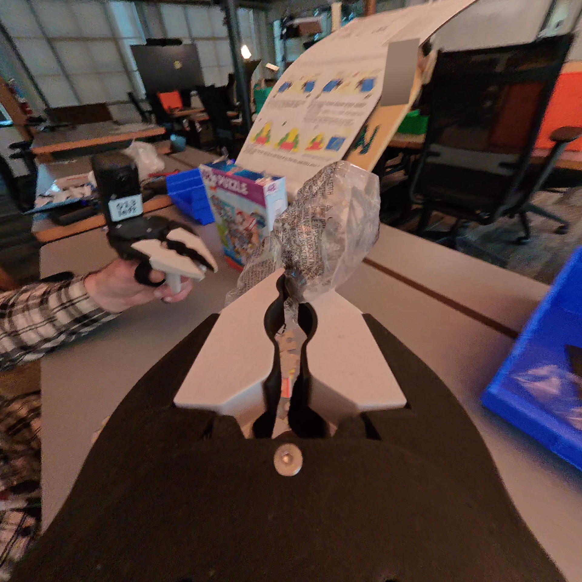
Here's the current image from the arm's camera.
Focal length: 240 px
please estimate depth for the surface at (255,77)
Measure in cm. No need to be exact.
359
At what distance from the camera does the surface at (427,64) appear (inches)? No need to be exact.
14
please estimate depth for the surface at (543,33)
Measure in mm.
4157
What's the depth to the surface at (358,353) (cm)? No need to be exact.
8
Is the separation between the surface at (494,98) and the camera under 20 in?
no
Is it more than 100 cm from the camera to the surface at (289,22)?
yes
